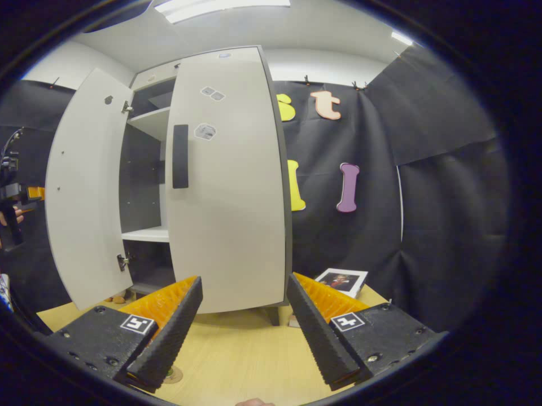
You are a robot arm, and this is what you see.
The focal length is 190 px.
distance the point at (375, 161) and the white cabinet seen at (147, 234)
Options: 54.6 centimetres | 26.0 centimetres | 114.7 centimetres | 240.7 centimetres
114.7 centimetres
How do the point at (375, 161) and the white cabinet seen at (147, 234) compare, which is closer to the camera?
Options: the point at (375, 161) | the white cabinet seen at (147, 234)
the white cabinet seen at (147, 234)
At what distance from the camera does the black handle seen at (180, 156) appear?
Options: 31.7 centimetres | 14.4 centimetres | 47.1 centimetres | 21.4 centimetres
31.7 centimetres
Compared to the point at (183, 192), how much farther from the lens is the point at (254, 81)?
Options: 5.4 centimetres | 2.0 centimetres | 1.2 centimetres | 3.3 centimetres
5.4 centimetres
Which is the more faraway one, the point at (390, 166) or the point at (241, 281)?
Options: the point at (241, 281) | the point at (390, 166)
the point at (390, 166)
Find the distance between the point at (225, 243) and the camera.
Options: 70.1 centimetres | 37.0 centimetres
37.0 centimetres
